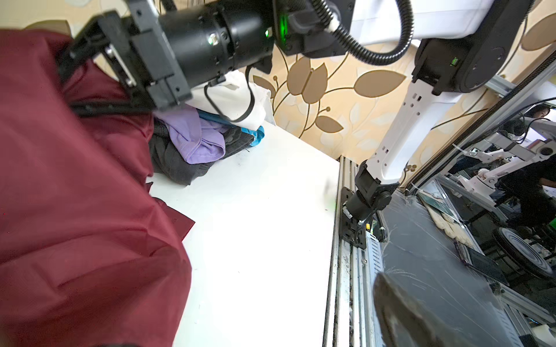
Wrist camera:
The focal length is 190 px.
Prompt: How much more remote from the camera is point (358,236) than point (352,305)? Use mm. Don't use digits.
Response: one hundred eighteen millimetres

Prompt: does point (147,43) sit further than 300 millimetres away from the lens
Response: no

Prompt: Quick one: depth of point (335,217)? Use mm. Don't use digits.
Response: five hundred thirteen millimetres

